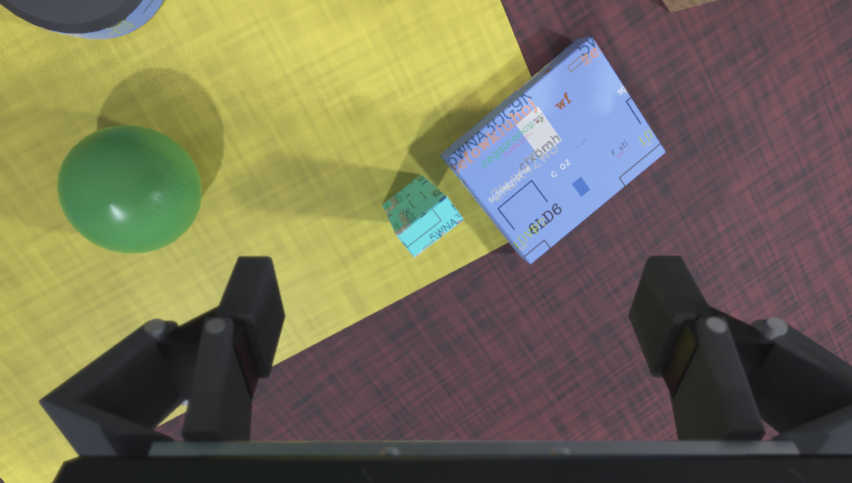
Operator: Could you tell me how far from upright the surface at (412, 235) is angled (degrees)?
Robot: 90 deg
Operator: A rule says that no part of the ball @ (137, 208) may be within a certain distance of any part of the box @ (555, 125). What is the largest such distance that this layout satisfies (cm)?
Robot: 13.7 centimeters
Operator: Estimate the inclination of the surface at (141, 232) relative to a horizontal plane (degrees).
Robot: 37 deg
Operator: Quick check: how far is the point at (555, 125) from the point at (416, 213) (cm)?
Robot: 11.1 centimeters
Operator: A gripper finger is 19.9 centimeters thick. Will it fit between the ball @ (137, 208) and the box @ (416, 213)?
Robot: no
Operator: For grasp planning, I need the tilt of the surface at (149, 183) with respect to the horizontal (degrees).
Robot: 36 deg
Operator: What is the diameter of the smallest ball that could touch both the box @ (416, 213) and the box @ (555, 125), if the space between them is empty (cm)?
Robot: 1.7 centimeters
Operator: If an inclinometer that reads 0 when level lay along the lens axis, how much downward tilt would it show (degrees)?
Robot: 73 deg
